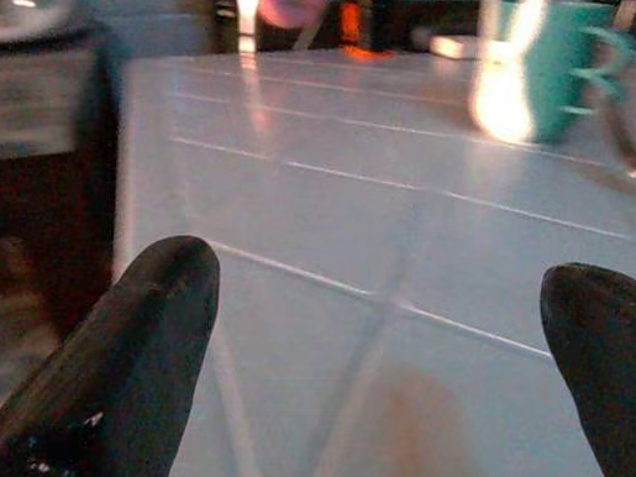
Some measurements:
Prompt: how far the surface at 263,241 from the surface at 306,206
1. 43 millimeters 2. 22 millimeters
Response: 1.

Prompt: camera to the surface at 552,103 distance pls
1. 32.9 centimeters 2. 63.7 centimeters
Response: 1.

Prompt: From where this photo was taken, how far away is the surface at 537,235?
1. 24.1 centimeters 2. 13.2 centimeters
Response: 1.

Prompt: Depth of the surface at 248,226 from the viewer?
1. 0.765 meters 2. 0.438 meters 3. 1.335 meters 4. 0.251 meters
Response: 4.

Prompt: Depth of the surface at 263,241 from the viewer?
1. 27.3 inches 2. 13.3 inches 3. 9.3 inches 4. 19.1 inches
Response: 3.

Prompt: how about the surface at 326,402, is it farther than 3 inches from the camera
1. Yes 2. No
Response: 1.

